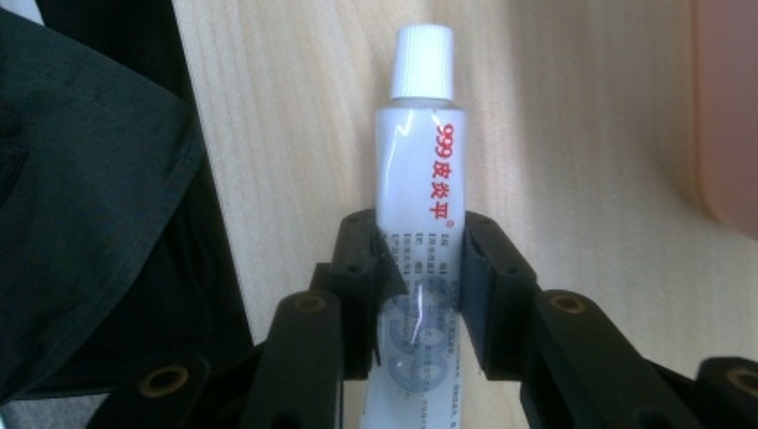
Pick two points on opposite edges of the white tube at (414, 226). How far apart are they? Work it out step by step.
Actual size ≈ 1.8 cm
Endpoints: (378, 226), (464, 228)
Apparent size = √((464 − 378)² + (228 − 226)²) = 86 px
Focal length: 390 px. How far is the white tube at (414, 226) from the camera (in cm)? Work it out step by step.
Depth = focal length × actual size ÷ apparent size = 390 × 1.8 ÷ 86 = 8.2 cm
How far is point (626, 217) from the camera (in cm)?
11.9
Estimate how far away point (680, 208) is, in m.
0.119
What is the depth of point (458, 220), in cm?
8.0
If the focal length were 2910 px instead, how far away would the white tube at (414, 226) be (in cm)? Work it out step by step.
Depth = focal length × actual size ÷ apparent size = 2910 × 1.8 ÷ 86 = 60.9 cm
